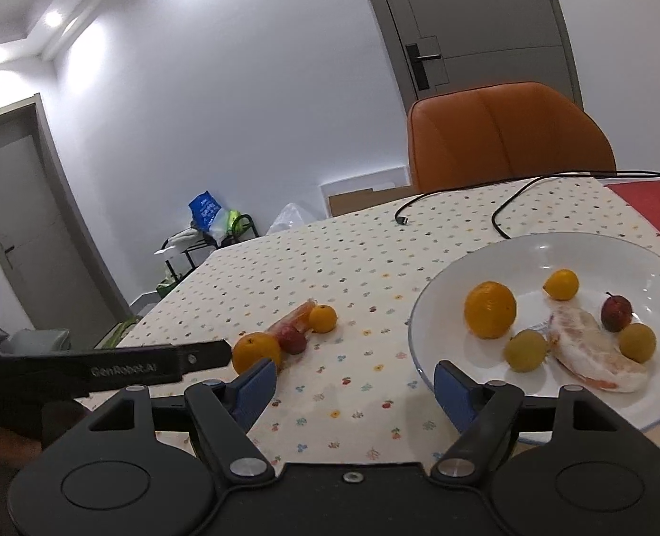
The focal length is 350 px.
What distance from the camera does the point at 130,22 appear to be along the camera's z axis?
62.12 inches

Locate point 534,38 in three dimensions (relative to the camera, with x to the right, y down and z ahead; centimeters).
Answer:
(91.3, -108.0, 117.2)

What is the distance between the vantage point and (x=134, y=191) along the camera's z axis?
2.163 meters

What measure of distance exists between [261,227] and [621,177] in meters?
1.855

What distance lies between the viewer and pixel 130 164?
2.068m

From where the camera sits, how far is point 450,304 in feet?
0.810

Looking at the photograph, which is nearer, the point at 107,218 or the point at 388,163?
the point at 388,163

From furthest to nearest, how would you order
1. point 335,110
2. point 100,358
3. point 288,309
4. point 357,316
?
point 335,110 > point 288,309 > point 357,316 > point 100,358

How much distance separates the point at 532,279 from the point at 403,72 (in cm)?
151.8

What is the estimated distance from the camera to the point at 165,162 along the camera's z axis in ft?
6.560

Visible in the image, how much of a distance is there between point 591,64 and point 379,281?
4.983 feet

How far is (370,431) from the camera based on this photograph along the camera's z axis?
200 millimetres

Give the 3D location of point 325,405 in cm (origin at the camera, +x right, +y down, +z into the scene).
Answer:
(-0.4, 9.6, 23.5)

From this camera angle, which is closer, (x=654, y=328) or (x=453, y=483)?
(x=453, y=483)

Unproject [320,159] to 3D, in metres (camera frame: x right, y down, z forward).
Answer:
(-0.054, -0.559, 1.770)

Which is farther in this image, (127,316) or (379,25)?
(127,316)

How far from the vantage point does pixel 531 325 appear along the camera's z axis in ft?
0.729

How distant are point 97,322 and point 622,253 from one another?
3033mm

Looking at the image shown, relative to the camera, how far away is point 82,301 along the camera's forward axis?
2253 millimetres

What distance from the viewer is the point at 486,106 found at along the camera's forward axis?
632 millimetres

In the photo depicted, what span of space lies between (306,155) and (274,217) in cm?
40.8

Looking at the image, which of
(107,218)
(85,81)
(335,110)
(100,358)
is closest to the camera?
(100,358)

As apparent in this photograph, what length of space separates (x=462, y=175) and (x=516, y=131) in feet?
0.603
